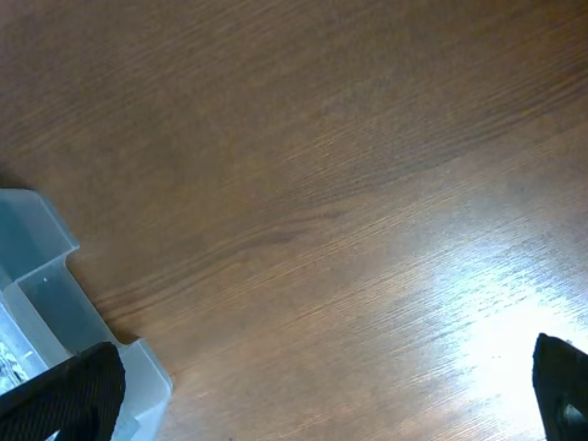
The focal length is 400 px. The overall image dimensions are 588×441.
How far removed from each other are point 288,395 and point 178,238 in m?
0.189

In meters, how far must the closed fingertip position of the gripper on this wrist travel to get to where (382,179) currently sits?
0.287

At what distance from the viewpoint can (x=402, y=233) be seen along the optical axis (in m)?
0.369

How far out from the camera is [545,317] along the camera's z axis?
1.240 ft

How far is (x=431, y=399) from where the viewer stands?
0.394 m

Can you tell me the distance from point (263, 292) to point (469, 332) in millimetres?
205

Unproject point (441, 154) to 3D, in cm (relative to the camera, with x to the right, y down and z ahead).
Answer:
(13.5, -6.0, 35.7)

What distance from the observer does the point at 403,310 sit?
0.380m

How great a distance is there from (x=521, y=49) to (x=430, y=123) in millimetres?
102

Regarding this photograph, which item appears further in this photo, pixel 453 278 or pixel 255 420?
pixel 255 420

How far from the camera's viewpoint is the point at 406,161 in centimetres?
35.8

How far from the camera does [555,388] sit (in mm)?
82

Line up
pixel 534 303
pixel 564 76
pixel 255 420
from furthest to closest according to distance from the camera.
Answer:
pixel 255 420 → pixel 534 303 → pixel 564 76

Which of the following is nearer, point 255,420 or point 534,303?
point 534,303

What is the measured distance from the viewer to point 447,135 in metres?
0.354

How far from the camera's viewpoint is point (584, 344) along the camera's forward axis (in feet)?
1.251

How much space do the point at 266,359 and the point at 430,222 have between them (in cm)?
20.6

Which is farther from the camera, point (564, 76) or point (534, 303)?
point (534, 303)

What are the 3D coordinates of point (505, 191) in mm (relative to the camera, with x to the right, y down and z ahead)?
(197, -27, 360)

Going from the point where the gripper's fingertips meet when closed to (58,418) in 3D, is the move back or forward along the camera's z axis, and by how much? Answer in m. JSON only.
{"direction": "back", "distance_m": 0.019}

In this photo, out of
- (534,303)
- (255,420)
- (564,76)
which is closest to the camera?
(564,76)

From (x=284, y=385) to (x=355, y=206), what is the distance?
19.1 cm

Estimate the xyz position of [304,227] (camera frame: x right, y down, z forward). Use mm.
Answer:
(10, 6, 370)

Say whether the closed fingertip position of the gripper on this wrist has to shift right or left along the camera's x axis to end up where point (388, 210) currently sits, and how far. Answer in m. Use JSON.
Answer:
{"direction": "right", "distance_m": 0.084}

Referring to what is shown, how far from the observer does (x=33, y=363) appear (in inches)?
9.94

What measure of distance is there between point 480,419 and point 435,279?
0.520ft

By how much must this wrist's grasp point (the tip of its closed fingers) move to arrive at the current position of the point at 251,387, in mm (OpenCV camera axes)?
(-45, 131, 301)
